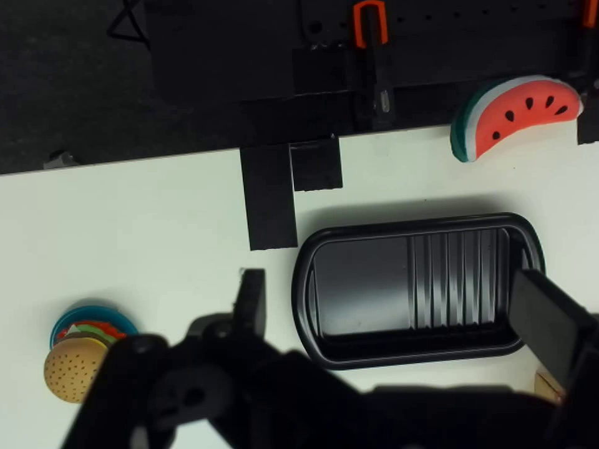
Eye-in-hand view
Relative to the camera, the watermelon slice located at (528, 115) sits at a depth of 41.5 centimeters.
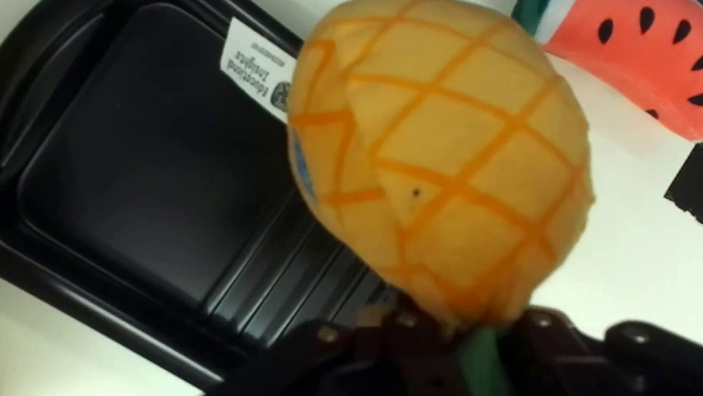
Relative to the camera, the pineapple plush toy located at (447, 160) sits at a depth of 13.3 centimeters.
